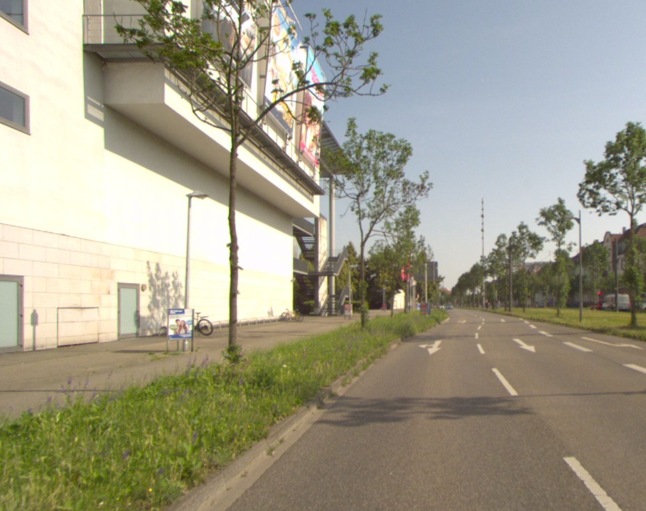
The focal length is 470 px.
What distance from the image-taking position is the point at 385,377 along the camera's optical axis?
33.4 feet

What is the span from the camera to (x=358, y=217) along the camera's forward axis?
756 inches

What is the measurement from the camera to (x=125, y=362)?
13627mm

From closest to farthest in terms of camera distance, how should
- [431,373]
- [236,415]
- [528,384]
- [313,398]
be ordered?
[236,415]
[313,398]
[528,384]
[431,373]

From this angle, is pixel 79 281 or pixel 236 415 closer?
pixel 236 415

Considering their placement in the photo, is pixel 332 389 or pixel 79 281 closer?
pixel 332 389

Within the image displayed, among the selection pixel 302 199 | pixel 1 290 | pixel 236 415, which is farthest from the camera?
pixel 302 199

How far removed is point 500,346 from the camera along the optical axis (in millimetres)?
15510

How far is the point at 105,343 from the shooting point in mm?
18801

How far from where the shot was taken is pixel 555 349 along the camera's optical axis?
44.3 ft

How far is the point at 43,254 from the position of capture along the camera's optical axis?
54.5ft

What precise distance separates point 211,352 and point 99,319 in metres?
5.15

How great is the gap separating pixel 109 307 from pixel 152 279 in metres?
2.80

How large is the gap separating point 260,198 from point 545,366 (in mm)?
25809

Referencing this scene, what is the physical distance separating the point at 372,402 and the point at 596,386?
424cm

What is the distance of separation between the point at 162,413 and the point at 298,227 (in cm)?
3760

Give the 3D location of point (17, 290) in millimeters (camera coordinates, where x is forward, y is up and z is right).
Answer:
(15683, -1122, -8188)

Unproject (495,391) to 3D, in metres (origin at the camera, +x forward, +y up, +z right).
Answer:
(7.91, -2.47, 3.19)

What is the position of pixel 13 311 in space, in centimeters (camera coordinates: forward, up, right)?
(1553, -171, -824)

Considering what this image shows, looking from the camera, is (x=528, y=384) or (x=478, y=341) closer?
(x=528, y=384)

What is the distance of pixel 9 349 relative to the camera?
50.3 feet

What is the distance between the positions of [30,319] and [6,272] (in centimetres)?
150

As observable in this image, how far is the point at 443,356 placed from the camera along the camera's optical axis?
44.3ft
